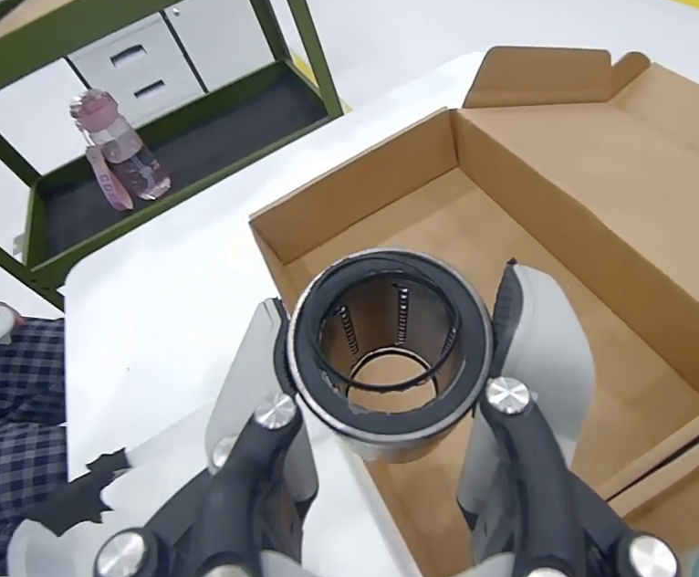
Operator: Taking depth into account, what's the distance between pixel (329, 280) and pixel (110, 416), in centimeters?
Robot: 37.8 centimeters
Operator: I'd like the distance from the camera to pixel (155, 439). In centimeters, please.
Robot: 26.2 centimeters
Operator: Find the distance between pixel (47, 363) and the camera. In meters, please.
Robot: 0.639 meters
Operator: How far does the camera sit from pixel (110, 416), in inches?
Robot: 16.2 inches
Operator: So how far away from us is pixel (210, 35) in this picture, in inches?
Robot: 71.1 inches
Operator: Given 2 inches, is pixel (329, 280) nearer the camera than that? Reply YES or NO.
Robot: NO
